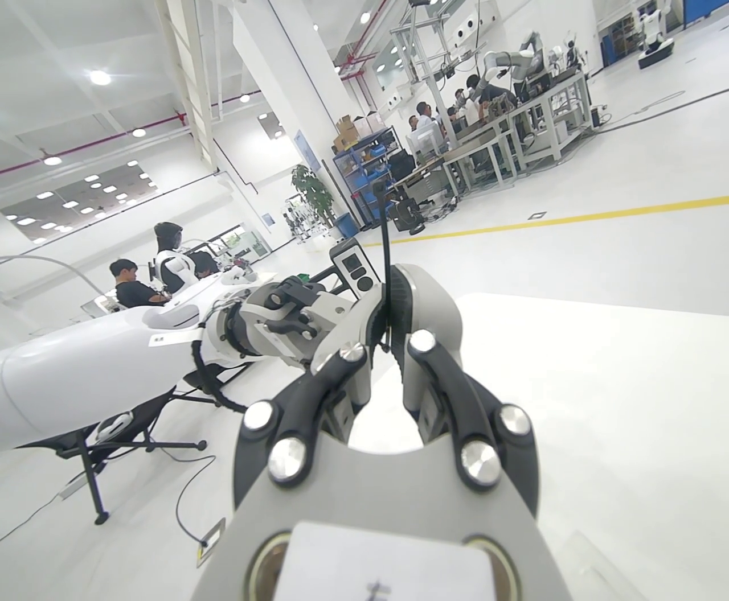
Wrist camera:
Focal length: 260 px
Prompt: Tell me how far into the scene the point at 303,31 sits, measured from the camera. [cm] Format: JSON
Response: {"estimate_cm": 387.9}

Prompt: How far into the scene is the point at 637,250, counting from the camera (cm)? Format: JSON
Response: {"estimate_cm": 137.2}

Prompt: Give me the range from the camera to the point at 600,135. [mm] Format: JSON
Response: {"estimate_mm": 3313}

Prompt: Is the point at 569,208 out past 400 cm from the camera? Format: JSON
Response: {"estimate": false}

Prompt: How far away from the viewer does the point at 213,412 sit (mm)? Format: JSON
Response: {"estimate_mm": 2102}

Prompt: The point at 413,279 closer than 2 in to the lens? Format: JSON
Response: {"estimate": false}

